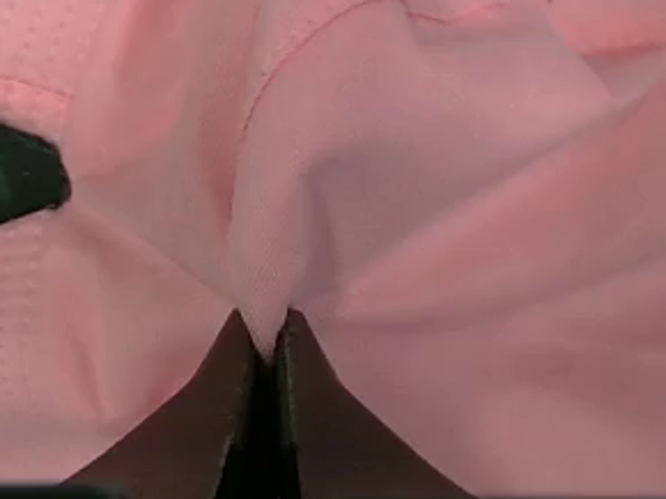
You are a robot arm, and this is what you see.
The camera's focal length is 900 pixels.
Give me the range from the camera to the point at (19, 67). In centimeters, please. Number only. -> 18.5
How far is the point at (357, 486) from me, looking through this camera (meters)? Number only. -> 0.079
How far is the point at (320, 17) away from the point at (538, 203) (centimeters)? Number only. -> 6.5
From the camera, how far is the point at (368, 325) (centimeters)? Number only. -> 18.1
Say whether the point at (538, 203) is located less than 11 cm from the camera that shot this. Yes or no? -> No
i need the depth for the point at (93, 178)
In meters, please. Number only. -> 0.188
